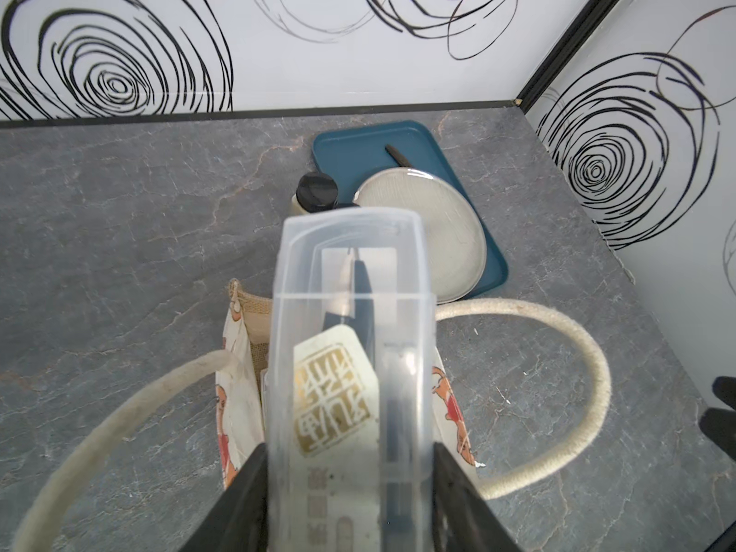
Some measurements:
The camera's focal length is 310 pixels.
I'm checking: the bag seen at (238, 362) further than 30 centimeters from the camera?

No

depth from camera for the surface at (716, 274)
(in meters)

0.515 meters

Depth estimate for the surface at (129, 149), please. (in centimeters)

38.4 centimeters

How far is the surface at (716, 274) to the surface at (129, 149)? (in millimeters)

877 millimeters

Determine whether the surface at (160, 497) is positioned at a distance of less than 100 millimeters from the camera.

No

